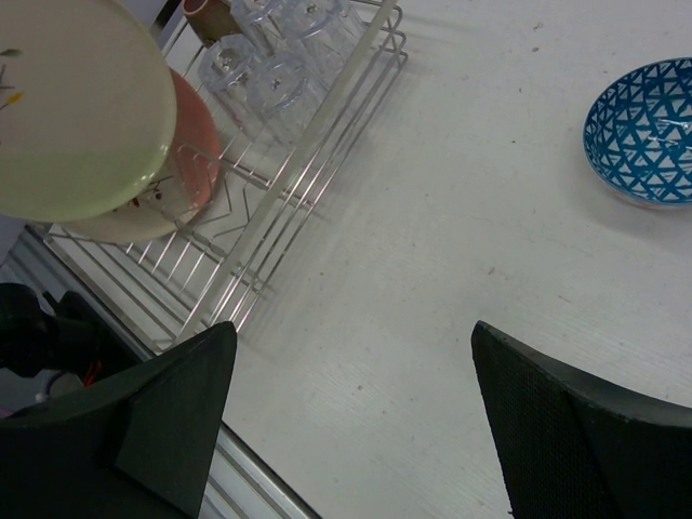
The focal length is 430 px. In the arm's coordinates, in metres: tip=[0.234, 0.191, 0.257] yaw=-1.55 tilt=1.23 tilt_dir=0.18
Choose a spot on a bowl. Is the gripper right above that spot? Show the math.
Bowl: pixel (643, 130)
Where the gripper would land: (469, 370)
Gap right in the picture ~ 0.158 m
Gap up in the picture ~ 0.183 m
Picture right, in the arm's axes = (cos(yaw), sin(yaw)) = (cos(-1.55), sin(-1.55)) = (0.021, -1.000)
Picture up, in the arm's axes = (-sin(yaw), cos(yaw)) = (1.000, 0.021)
Move = gap right * picture right + gap up * picture up = 0.158 * (0.021, -1.000) + 0.183 * (1.000, 0.021) = (0.186, -0.154) m
New position = tip + move = (0.234, 0.191) + (0.186, -0.154) = (0.420, 0.037) m
Length of the move = sqrt(0.186**2 + (-0.154)**2) = 0.241 m
Lined up (within 0.02 m)? 0.241 >= 0.02, so no
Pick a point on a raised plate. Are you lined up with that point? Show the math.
Raised plate: pixel (76, 108)
Where the gripper would land: (469, 370)
Gap right in the picture ~ -0.310 m
Gap up in the picture ~ 0.234 m
Picture right, in the arm's axes = (cos(yaw), sin(yaw)) = (cos(-1.55), sin(-1.55)) = (0.021, -1.000)
Picture up, in the arm's axes = (-sin(yaw), cos(yaw)) = (1.000, 0.021)
Move = gap right * picture right + gap up * picture up = -0.310 * (0.021, -1.000) + 0.234 * (1.000, 0.021) = (0.227, 0.315) m
New position = tip + move = (0.234, 0.191) + (0.227, 0.315) = (0.461, 0.506) m
Length of the move = sqrt(0.227**2 + 0.315**2) = 0.388 m
Lined up (within 0.02 m)? 0.388 >= 0.02, so no
